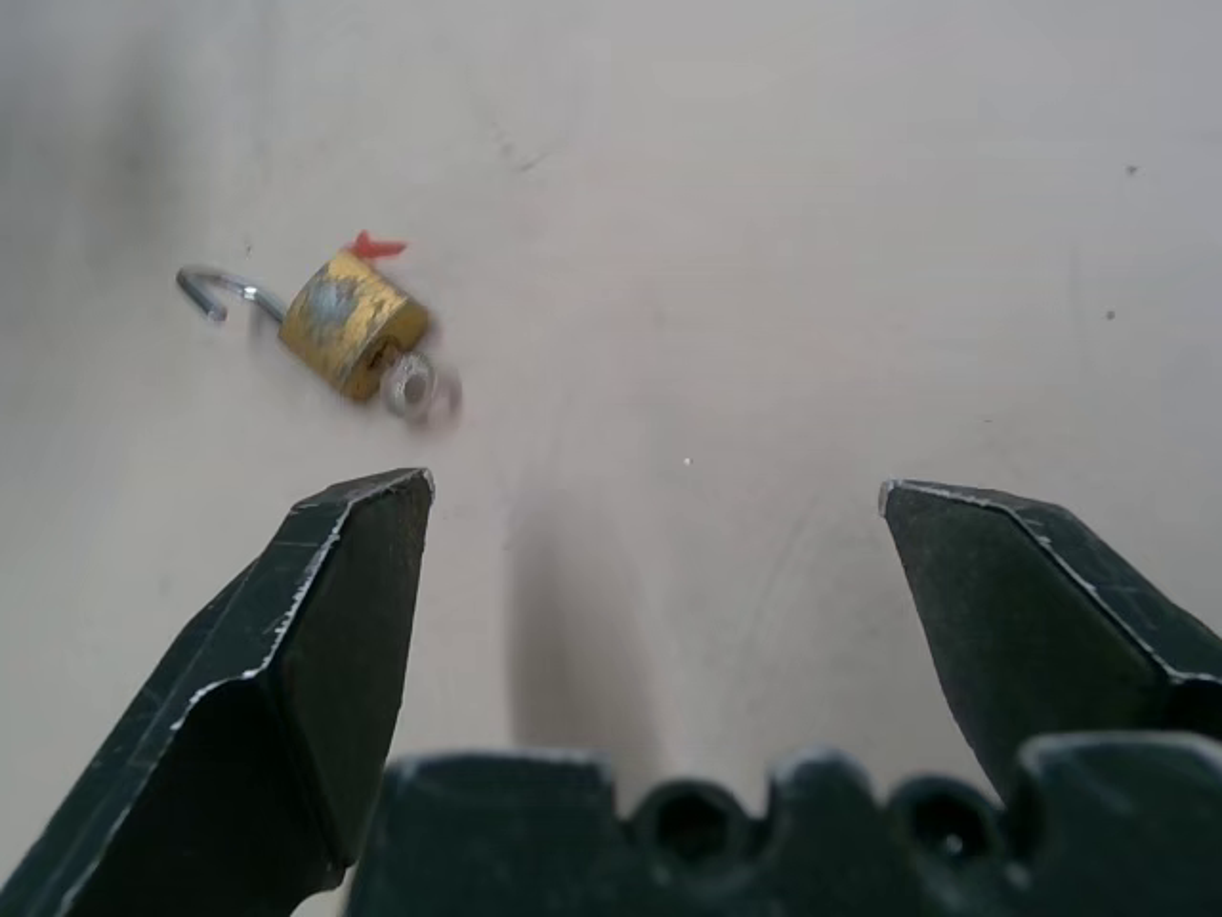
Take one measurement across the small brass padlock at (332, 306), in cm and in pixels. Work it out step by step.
Actual span ≈ 2.5 cm
Endpoints: (302, 360), (360, 259)
Span in the image = √((360 − 302)² + (360 − 259)²) = 116 px
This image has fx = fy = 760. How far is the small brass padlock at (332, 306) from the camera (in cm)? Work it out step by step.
Depth = focal length × actual span / span in the image = 760 × 2.5 / 116 = 16.4 cm
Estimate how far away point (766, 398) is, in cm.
12.8
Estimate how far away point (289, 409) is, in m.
0.155
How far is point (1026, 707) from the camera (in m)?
0.073
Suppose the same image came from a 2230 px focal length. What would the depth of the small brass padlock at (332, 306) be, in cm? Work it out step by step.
Depth = focal length × actual span / span in the image = 2230 × 2.5 / 116 = 48.1 cm
